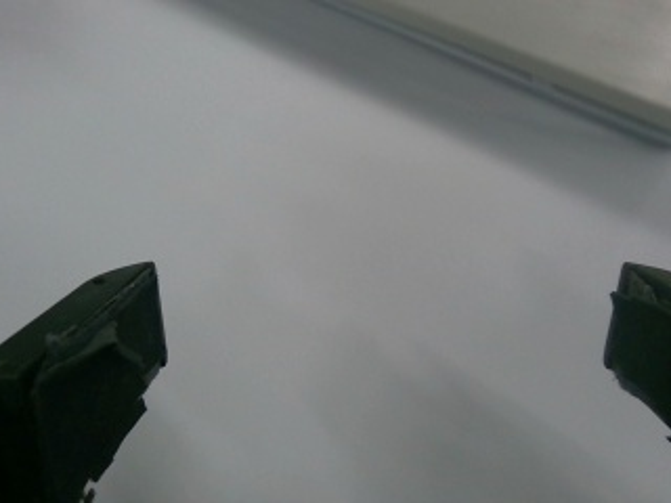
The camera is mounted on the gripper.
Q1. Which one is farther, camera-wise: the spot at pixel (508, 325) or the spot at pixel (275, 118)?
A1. spot at pixel (275, 118)

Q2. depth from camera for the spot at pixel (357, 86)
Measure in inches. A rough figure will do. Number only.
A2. 8

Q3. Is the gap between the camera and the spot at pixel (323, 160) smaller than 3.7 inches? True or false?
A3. false

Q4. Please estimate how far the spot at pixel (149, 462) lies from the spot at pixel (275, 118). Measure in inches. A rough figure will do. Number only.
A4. 6

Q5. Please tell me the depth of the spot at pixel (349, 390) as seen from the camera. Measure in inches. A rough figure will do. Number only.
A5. 5

